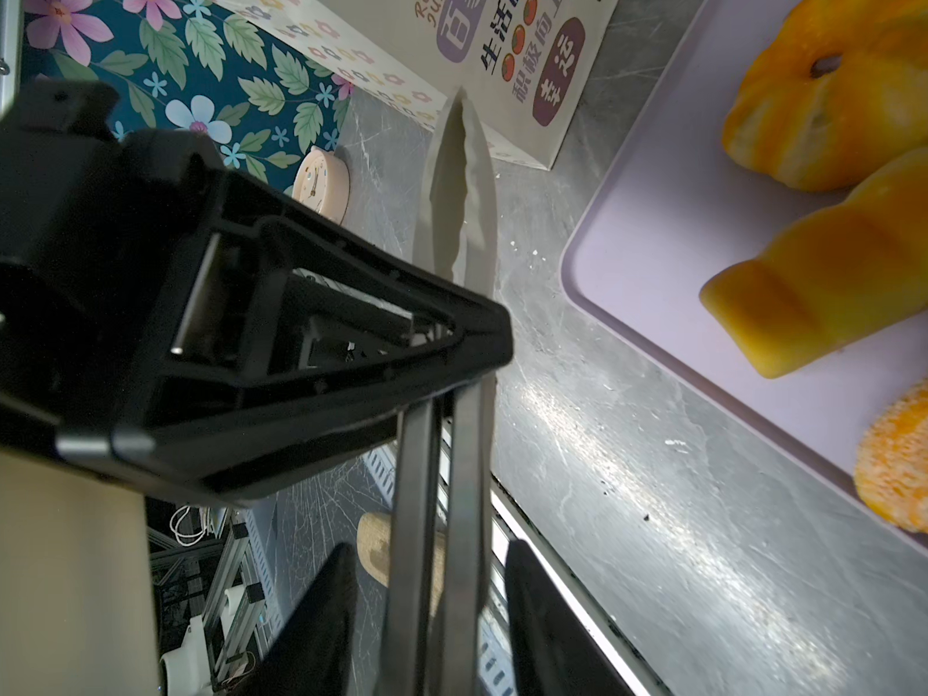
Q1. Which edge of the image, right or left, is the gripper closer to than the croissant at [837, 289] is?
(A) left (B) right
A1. A

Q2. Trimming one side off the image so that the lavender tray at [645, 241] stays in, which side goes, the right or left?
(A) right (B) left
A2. B

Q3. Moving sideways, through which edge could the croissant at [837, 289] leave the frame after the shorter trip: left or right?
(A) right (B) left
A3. A

